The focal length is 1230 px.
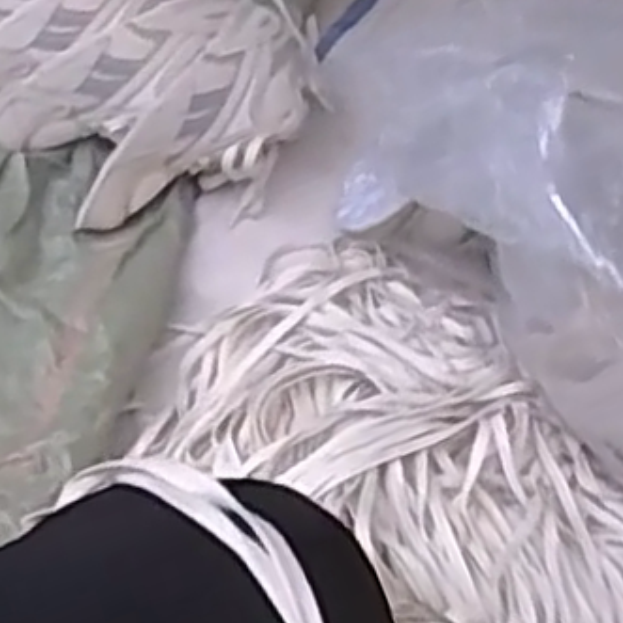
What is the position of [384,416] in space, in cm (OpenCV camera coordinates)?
(4.5, 6.5, 77.5)

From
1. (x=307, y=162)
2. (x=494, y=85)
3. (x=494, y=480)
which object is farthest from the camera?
(x=307, y=162)

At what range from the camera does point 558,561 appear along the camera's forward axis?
2.433ft

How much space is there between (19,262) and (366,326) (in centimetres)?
25.7

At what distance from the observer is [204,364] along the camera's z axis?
86.9cm

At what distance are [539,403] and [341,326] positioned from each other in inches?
5.55

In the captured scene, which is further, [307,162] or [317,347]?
[307,162]

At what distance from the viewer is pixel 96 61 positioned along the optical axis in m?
0.869

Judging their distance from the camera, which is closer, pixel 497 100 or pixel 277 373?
pixel 497 100

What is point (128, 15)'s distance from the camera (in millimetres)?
864

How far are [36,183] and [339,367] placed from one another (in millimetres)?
277

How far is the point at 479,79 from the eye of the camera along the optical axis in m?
0.690

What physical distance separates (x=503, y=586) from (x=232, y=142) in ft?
1.192

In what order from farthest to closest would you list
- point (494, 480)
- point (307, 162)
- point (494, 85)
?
point (307, 162), point (494, 480), point (494, 85)

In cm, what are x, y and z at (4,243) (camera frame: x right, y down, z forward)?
(-22.4, -4.9, 88.7)

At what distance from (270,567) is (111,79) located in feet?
1.918

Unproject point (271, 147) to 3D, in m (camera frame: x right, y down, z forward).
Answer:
(-0.030, -0.124, 0.926)

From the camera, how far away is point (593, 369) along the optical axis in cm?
72.9

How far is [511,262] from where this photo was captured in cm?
71.0

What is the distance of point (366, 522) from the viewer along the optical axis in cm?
73.1

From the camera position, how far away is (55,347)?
83.2 centimetres

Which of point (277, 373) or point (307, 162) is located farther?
point (307, 162)

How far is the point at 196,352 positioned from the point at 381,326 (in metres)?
0.137
